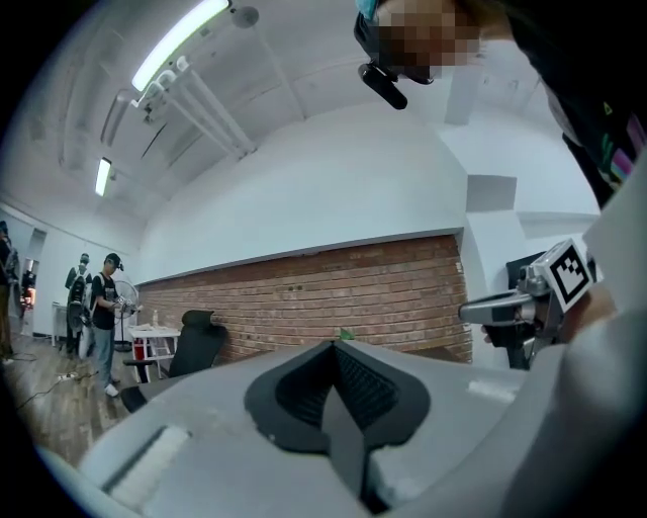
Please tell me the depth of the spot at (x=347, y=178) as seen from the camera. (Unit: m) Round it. approx. 0.98 m
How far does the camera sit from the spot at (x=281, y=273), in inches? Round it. approx. 43 in
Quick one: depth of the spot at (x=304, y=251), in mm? approx. 985 mm
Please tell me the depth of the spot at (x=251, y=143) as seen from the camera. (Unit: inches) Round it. approx. 55 in
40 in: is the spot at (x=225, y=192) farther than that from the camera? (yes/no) yes
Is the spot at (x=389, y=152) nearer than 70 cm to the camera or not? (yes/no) no
